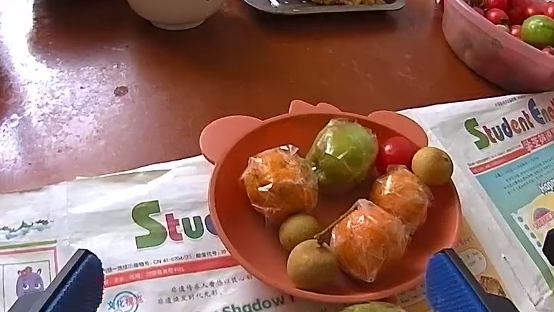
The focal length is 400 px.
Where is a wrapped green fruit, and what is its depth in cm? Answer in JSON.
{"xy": [342, 154], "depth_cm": 23.4}
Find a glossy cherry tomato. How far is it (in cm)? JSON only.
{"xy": [394, 151], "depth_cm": 25.0}
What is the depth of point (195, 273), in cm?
21.2
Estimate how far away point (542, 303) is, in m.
0.214
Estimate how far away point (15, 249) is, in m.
0.202
